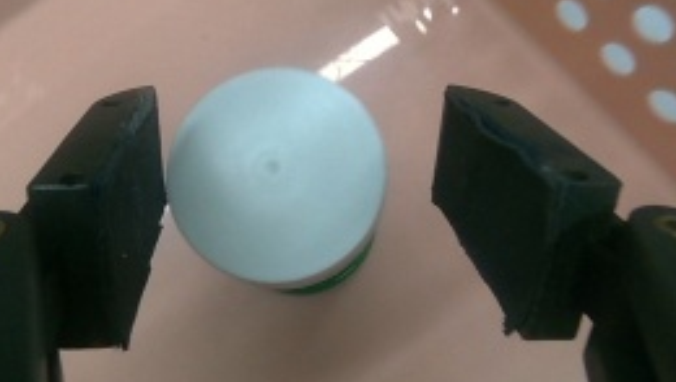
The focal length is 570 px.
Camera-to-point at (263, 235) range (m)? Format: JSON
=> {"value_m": 0.097}
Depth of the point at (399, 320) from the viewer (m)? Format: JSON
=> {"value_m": 0.147}
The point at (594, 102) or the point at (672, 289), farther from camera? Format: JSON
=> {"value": "point at (594, 102)"}
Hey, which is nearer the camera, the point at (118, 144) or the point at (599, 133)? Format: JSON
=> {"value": "point at (118, 144)"}
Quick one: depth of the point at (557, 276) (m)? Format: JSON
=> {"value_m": 0.082}
